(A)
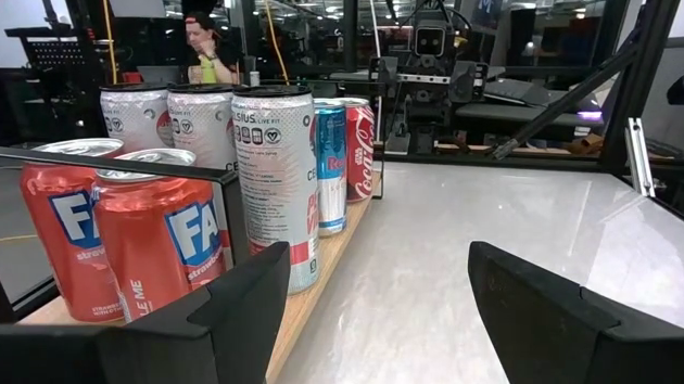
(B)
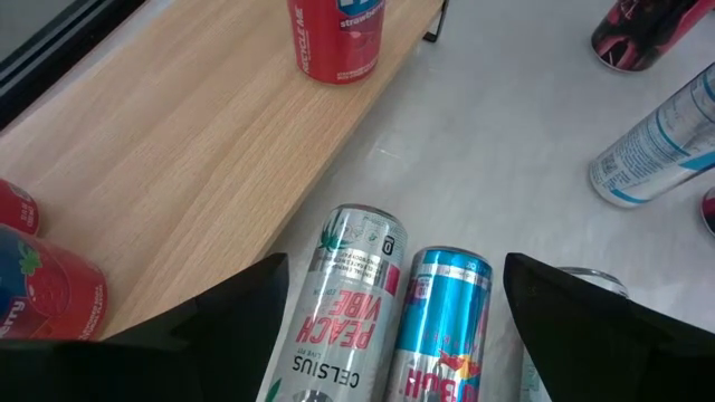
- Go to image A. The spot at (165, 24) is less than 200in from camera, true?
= yes
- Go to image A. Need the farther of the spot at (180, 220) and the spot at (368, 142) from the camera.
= spot at (368, 142)
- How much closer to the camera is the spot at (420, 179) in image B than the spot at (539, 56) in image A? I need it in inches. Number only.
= 122.2
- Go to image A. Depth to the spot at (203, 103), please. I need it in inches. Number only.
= 9.7
